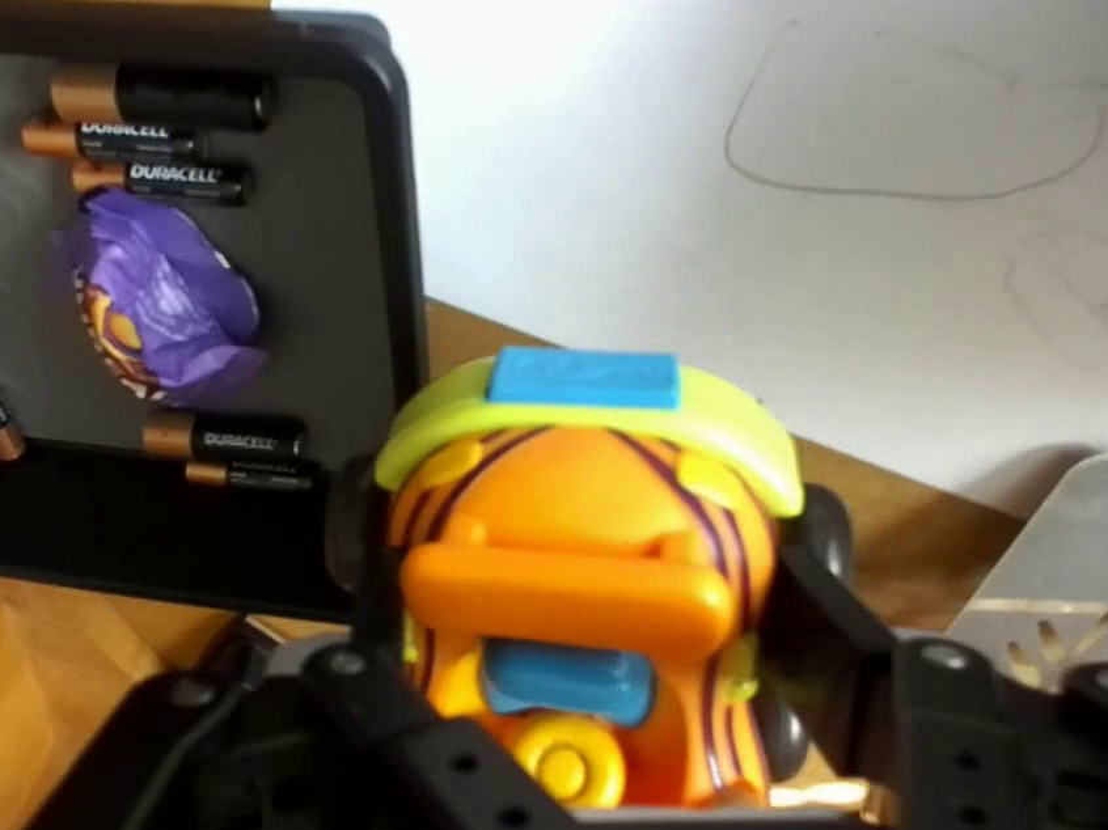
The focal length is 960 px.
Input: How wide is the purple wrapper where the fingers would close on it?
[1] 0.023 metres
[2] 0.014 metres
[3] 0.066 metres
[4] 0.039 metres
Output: [4]
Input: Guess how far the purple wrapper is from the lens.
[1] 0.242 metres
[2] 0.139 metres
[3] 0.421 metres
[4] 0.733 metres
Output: [1]
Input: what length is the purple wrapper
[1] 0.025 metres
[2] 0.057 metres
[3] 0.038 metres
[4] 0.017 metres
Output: [2]
